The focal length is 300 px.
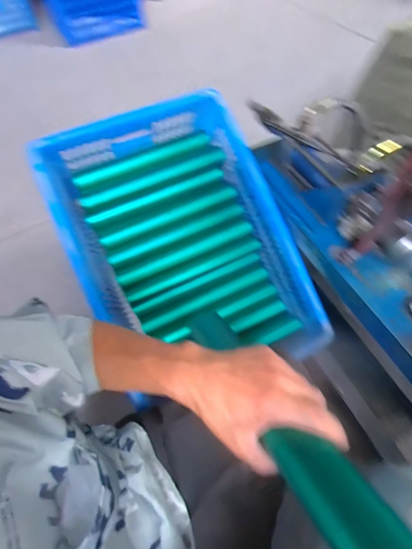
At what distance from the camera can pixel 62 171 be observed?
30.68 inches

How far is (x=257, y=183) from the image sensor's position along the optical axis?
28.42 inches

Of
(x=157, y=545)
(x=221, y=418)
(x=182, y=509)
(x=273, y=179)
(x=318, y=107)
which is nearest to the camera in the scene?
(x=221, y=418)

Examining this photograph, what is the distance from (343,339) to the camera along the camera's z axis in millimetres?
849

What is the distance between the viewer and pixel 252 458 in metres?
0.278

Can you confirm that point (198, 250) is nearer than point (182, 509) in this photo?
No

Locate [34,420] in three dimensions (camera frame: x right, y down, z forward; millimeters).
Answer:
(-140, 120, 247)

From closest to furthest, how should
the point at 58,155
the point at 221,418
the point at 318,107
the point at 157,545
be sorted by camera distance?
1. the point at 221,418
2. the point at 157,545
3. the point at 318,107
4. the point at 58,155

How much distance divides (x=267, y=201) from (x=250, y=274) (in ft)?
0.683

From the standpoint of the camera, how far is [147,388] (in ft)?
1.043

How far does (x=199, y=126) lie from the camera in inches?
32.31

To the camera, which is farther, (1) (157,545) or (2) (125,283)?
(2) (125,283)

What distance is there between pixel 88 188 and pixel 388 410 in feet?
3.468

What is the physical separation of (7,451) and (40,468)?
0.195 feet

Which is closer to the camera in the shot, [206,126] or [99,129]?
[99,129]

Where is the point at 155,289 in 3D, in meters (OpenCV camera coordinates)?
(-0.126, 0.038, 0.756)

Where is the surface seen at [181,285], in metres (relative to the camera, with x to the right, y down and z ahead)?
(-0.063, 0.029, 0.784)

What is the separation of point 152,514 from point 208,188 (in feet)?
2.263

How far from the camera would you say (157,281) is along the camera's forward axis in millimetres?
756

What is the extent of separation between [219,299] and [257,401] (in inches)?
22.04

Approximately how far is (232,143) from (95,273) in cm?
46.8

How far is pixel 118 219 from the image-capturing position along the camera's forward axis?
77.4cm

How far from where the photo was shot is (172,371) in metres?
0.293
